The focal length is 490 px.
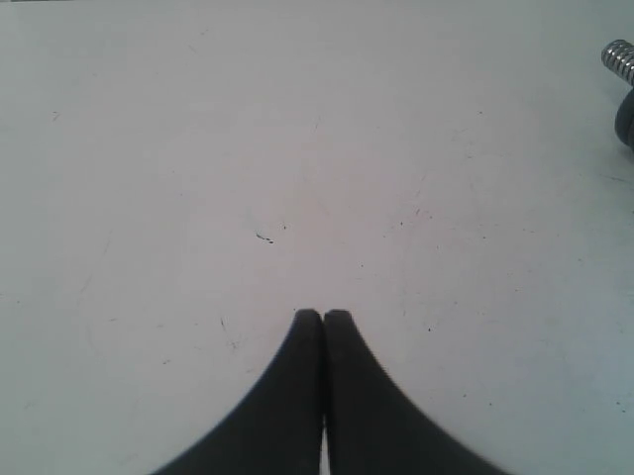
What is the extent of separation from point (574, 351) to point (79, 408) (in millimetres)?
260

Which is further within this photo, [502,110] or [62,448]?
[502,110]

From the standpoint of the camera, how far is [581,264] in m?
0.300

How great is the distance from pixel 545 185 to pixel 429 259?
116mm

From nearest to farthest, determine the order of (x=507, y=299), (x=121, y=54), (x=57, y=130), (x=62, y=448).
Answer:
1. (x=62, y=448)
2. (x=507, y=299)
3. (x=57, y=130)
4. (x=121, y=54)

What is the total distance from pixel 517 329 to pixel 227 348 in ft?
0.526

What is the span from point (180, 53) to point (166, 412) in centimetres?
40.5

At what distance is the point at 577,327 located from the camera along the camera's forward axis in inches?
10.63

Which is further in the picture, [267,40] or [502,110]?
[267,40]

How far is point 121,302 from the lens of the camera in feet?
0.967

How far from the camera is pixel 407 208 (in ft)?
1.129

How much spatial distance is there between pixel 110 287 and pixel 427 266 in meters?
0.196

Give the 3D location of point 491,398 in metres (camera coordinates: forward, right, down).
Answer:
(0.245, 0.088, 0.091)

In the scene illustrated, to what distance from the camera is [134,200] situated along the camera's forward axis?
35.7cm

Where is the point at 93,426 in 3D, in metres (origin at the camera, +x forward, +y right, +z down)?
(0.248, -0.111, 0.106)

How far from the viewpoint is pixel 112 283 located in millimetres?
304

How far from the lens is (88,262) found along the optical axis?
0.316 metres

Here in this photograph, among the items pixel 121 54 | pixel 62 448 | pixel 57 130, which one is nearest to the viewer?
pixel 62 448

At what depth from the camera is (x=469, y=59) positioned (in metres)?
0.515

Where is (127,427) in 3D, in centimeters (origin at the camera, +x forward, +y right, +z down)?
(24.7, -9.4, 10.6)

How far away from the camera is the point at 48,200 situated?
358 millimetres

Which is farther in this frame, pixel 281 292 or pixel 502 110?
pixel 502 110

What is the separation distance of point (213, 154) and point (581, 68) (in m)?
0.377
